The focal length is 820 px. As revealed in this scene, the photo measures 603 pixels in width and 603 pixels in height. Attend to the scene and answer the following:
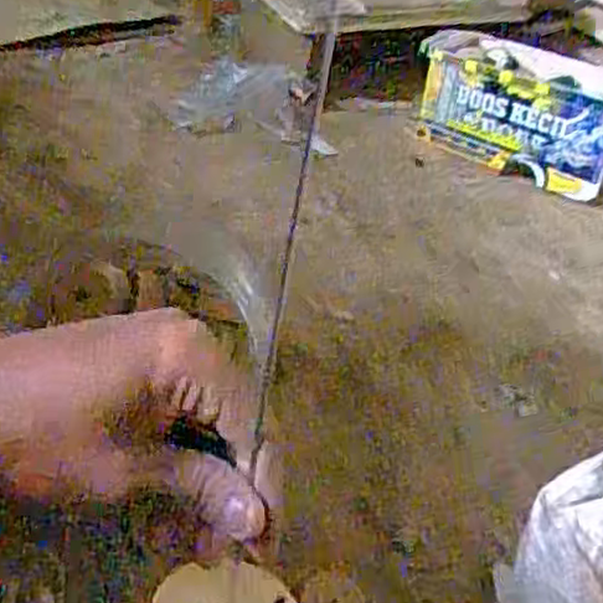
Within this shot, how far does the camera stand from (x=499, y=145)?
4.889 feet

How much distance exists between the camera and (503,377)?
1125mm

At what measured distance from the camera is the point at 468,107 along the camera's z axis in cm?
147.9

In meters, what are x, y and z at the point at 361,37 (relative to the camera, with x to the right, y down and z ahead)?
(0.119, -0.521, 1.587)

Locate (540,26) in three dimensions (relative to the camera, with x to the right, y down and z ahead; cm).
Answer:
(54.9, -63.3, 186.3)

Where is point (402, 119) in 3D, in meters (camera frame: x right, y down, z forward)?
(0.193, -0.348, 1.548)

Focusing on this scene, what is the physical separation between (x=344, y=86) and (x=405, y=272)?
1.976ft

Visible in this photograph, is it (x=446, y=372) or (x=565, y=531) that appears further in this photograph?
(x=446, y=372)

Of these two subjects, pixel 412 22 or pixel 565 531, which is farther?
pixel 412 22

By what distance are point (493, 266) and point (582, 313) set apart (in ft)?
0.49

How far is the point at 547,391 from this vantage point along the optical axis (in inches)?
43.98

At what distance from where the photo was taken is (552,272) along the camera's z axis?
1319 millimetres

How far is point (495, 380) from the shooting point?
112.1 cm

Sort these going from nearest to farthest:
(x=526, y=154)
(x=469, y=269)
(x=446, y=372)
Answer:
(x=446, y=372) → (x=469, y=269) → (x=526, y=154)

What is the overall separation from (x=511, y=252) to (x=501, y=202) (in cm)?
14.0

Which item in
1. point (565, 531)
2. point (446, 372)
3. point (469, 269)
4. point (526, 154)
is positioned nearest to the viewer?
point (565, 531)

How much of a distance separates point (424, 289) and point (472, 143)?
423 mm

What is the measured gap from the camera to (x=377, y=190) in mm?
1352

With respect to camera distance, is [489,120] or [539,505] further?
[489,120]

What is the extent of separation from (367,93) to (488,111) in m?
0.30

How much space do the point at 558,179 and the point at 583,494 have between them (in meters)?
0.99

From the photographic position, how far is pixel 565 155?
143.1cm

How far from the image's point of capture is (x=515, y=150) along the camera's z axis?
4.857 ft
